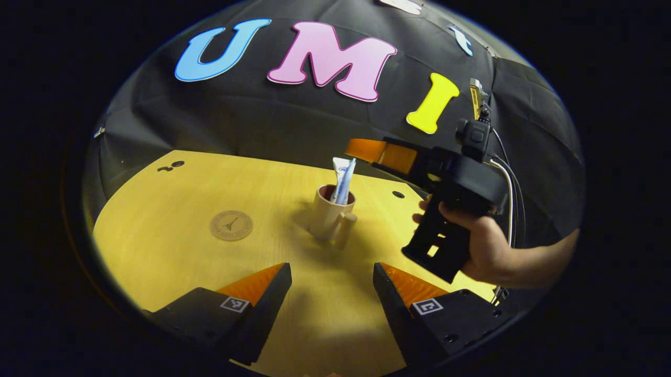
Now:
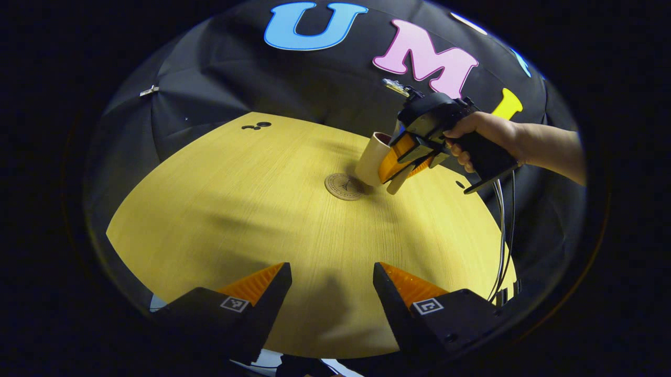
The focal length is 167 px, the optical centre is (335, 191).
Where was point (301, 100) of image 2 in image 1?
[210, 132]
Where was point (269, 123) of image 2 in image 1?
[183, 162]
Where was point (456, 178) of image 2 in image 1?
[394, 187]
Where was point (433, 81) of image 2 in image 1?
[339, 84]
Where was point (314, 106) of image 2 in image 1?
[221, 137]
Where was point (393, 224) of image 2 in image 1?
hidden
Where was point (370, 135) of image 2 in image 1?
[282, 158]
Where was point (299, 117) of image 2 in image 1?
[211, 150]
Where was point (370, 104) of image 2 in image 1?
[274, 125]
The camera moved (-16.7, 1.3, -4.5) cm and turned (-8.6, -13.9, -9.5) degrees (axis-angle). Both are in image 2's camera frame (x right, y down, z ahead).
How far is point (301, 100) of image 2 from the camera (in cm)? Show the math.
In image 1: (210, 132)
Lens distortion: too large to triangulate
Depth by eye ≈ 55.0 cm
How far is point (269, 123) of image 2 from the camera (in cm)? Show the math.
In image 1: (183, 162)
Lens distortion: too large to triangulate
Depth by eye ≈ 54.3 cm
